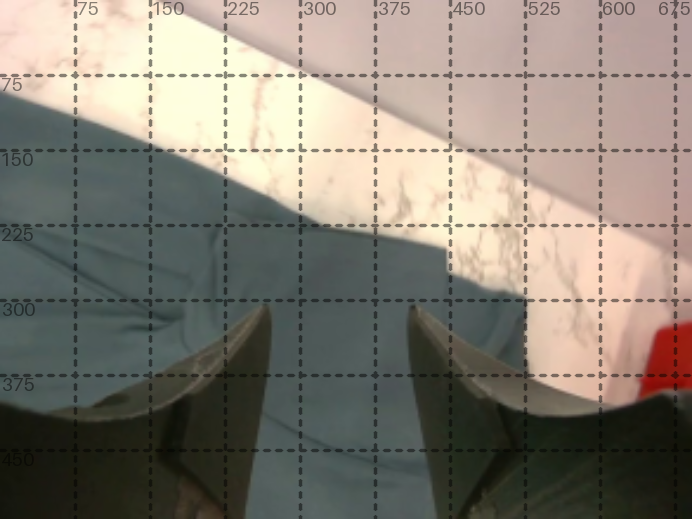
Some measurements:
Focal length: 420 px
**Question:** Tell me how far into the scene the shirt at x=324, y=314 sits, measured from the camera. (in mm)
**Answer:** The shirt at x=324, y=314 sits 340mm from the camera.

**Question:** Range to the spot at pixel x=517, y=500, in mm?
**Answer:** The spot at pixel x=517, y=500 appears at a camera distance of 64mm.

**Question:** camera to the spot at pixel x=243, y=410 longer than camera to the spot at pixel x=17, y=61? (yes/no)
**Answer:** no

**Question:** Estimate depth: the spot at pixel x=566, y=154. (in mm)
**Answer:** Relative to the camera, the spot at pixel x=566, y=154 sits at a depth of 358mm.

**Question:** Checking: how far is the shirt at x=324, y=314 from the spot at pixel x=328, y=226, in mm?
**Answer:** The spot at pixel x=328, y=226 lies at a distance from the shirt at x=324, y=314 of about 76mm.

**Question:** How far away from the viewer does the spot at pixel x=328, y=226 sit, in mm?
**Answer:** The spot at pixel x=328, y=226 has a depth from the camera of 365mm.

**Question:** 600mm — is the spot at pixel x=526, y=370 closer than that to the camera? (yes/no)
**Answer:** yes

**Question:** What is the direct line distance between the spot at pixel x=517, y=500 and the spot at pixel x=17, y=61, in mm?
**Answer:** The vector from the spot at pixel x=517, y=500 to the spot at pixel x=17, y=61 has a length of 499mm.

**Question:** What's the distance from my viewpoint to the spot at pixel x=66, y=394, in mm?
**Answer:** The estimated depth of the spot at pixel x=66, y=394 from the camera is 308mm.

